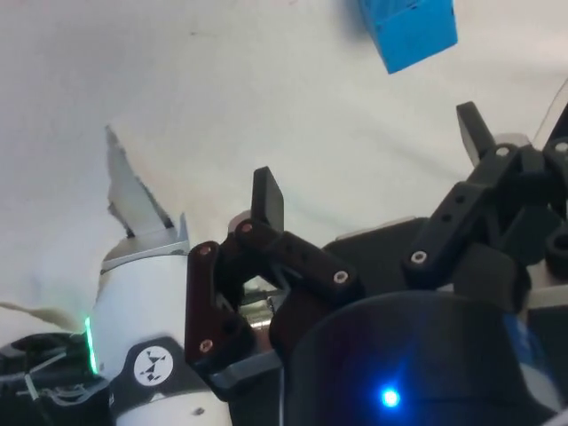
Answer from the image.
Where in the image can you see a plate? I can't tell, because I don't see any plate.
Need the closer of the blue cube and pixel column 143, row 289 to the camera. The blue cube
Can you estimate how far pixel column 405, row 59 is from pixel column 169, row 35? Approximately 6.1 in
